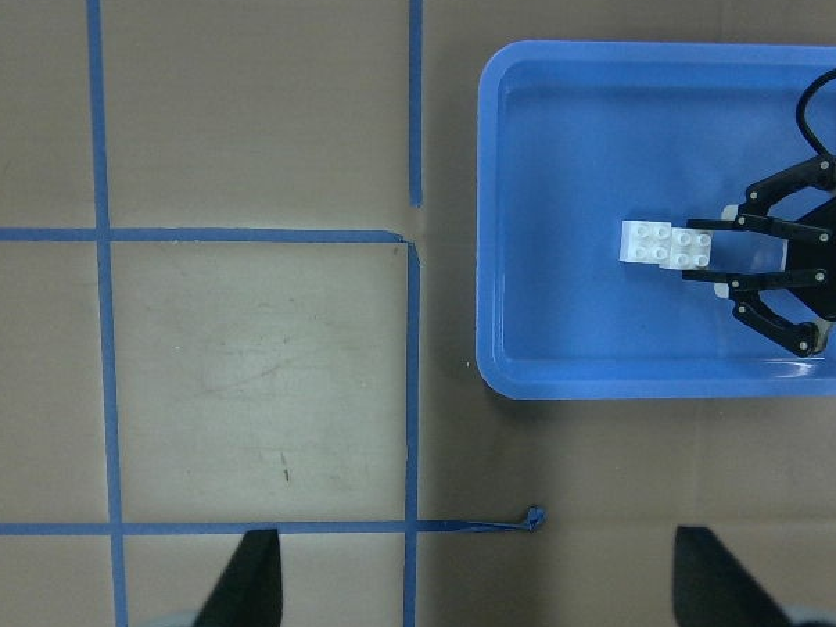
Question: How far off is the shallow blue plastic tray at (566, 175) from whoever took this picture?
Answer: ~50.6 centimeters.

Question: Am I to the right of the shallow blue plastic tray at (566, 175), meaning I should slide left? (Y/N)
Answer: N.

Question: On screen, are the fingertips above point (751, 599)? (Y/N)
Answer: Y.

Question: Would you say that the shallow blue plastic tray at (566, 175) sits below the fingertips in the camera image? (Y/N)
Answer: N.

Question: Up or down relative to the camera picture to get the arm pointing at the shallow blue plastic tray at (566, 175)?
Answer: Up.

